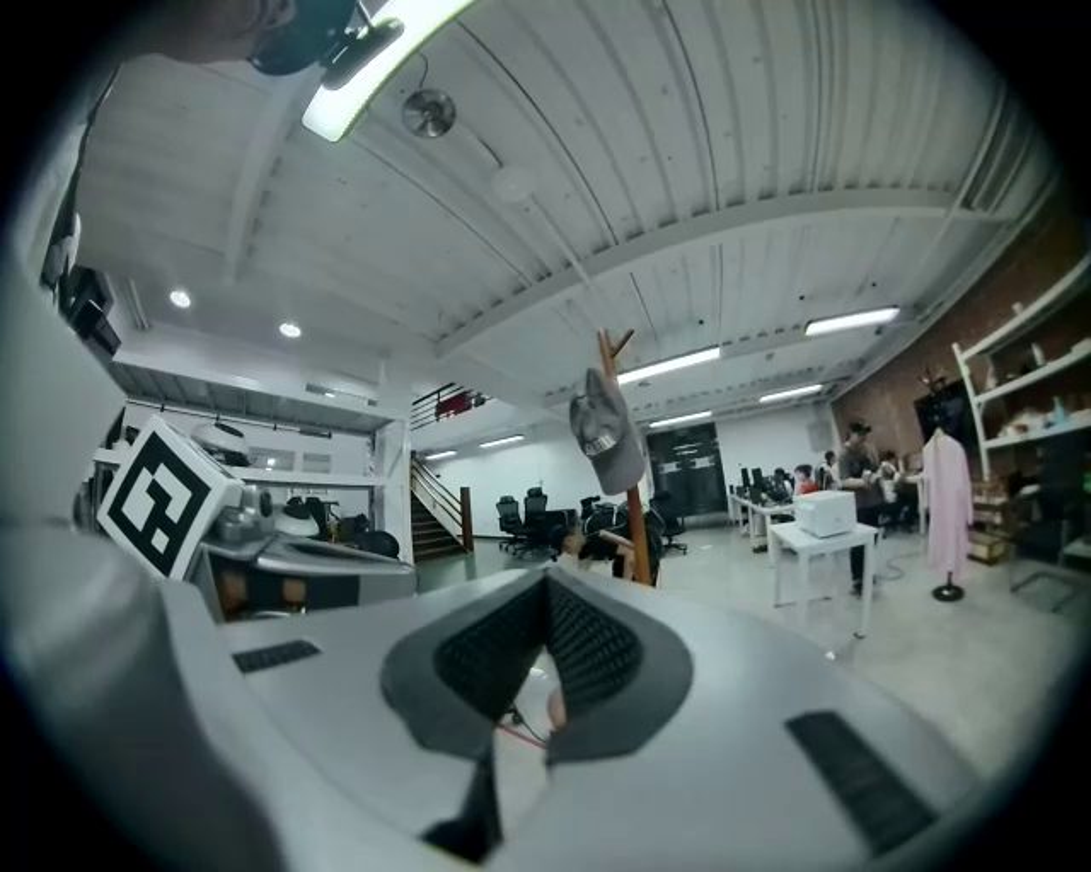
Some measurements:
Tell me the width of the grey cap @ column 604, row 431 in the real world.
111 mm
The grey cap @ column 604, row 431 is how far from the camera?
520 mm
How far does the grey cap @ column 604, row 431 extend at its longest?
233 mm
